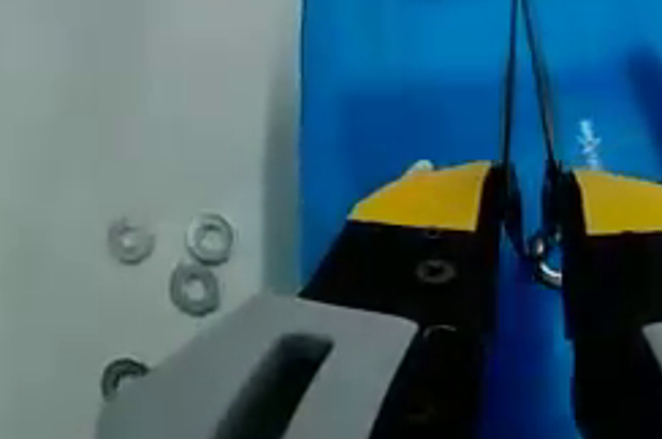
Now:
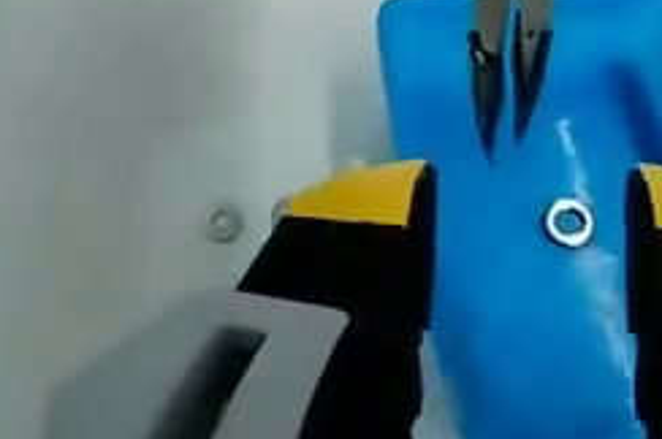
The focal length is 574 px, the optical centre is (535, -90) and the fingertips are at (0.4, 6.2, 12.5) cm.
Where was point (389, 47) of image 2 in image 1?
[316, 11]
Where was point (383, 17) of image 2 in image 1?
out of view
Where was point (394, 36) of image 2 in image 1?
[335, 1]
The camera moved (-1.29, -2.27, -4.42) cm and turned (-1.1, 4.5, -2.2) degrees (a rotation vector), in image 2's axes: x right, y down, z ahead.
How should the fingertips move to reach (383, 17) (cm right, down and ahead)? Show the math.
In image 1: out of view, so can't triangulate
Depth by eye ≈ 18.7 cm
Right of the camera ≈ -5.1 cm
Down from the camera ≈ 3.6 cm
Offset = (right, down, depth) - fingertips = (-5.1, 3.6, 18.7) - (0.4, 6.2, 12.5) = (-5.5, -2.6, 6.2) cm
Would closing now pinch that exact spot? no
